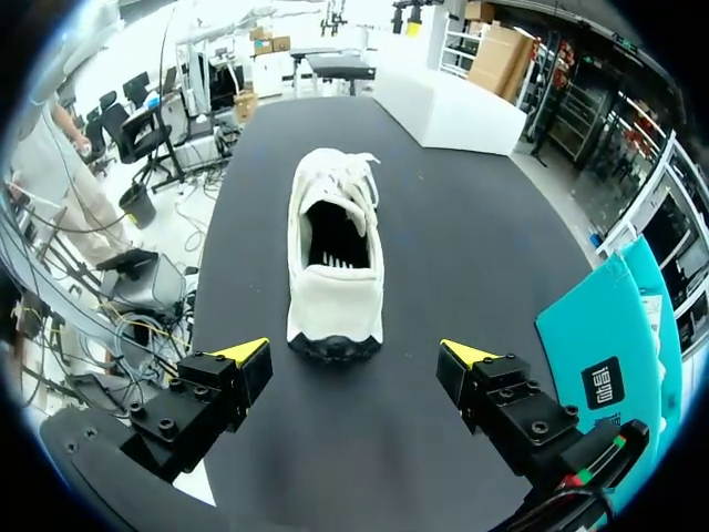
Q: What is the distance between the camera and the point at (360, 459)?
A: Somewhere near 153 mm.
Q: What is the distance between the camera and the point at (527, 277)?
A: Somewhere near 281 mm.
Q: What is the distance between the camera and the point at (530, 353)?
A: Somewhere near 216 mm.
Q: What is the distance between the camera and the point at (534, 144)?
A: Somewhere near 2412 mm.
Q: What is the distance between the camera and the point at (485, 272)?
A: Somewhere near 281 mm.
